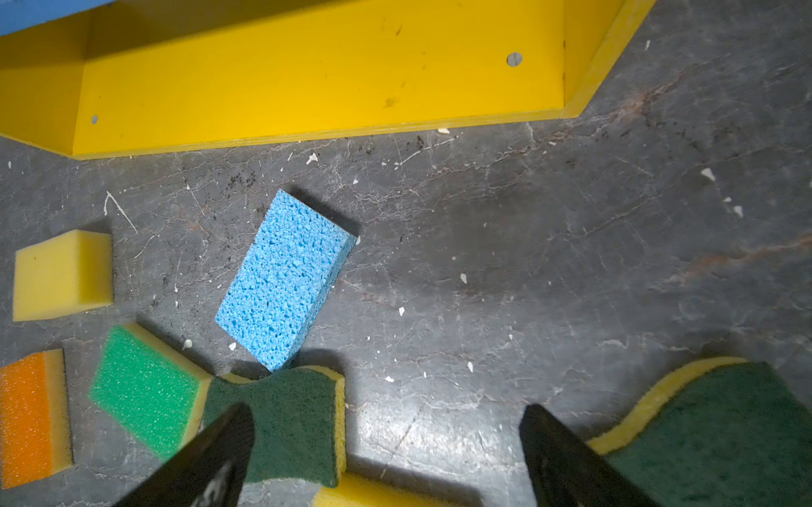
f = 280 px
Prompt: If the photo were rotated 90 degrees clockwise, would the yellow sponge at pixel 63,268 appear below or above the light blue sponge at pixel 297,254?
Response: above

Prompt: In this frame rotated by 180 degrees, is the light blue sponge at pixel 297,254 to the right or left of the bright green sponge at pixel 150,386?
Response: left

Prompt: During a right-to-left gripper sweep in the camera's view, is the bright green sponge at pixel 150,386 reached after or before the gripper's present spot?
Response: after

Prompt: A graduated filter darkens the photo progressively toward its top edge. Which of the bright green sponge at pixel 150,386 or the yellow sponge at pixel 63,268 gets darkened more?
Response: the yellow sponge

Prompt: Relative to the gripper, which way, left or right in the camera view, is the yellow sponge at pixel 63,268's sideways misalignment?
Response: left

